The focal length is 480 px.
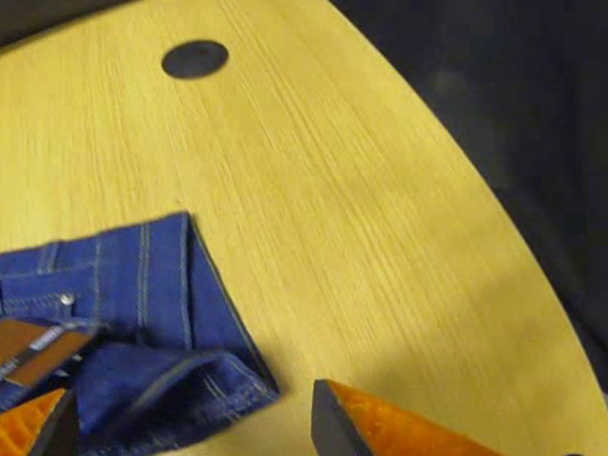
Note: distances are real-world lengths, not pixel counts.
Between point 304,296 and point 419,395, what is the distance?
0.09 meters

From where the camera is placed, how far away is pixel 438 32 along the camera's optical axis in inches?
26.45

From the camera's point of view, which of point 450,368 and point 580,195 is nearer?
point 450,368

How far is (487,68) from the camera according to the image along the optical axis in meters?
0.66

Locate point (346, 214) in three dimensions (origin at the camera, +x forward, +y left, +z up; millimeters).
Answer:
(288, -26, 9)

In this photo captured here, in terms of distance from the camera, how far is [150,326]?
24.4cm

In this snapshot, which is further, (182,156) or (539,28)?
(539,28)

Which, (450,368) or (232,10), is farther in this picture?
(232,10)

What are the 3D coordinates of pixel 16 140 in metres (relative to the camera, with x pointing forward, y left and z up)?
(0.327, 0.229, 0.080)

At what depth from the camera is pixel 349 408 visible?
0.13 m

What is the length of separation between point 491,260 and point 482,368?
7.2cm

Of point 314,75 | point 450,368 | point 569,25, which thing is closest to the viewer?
point 450,368

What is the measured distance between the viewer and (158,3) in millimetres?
427

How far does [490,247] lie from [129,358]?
21.1 cm

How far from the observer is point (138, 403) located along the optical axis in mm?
192

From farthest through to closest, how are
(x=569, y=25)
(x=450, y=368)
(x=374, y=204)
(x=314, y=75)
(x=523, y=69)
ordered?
(x=523, y=69)
(x=569, y=25)
(x=314, y=75)
(x=374, y=204)
(x=450, y=368)

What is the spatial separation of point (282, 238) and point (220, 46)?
8.64 inches

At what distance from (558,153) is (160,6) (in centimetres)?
58.2

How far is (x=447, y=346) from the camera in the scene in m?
0.24

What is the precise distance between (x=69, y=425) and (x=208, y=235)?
171 mm

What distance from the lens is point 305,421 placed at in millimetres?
221

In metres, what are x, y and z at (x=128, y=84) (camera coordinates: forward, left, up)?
(0.358, 0.142, 0.136)

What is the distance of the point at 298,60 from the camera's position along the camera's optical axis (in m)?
0.37
